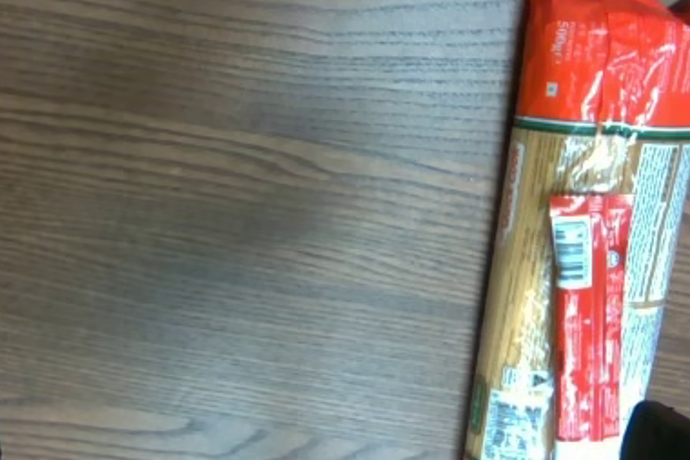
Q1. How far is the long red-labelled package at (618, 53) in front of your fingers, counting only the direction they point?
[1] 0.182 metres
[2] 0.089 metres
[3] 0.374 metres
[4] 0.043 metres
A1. [1] 0.182 metres

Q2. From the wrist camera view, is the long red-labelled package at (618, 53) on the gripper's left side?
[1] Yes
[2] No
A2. [2] No

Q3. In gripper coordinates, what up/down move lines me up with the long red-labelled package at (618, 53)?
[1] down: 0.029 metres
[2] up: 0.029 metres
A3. [2] up: 0.029 metres

